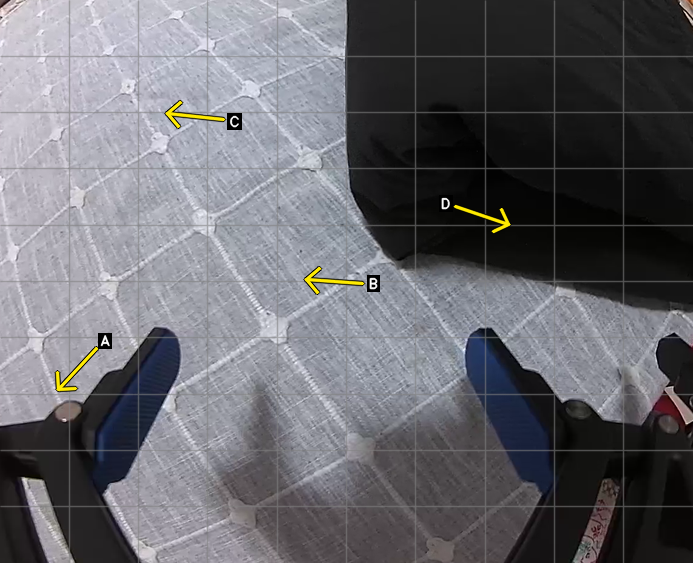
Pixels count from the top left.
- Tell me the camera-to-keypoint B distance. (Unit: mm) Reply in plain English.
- Around 188 mm.
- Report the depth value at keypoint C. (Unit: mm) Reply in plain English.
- It's 214 mm away.
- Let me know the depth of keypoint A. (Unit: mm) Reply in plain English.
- Estimated at 165 mm.
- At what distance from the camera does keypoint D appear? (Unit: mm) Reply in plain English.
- It's about 174 mm away.
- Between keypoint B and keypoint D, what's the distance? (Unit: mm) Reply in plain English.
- 105 mm
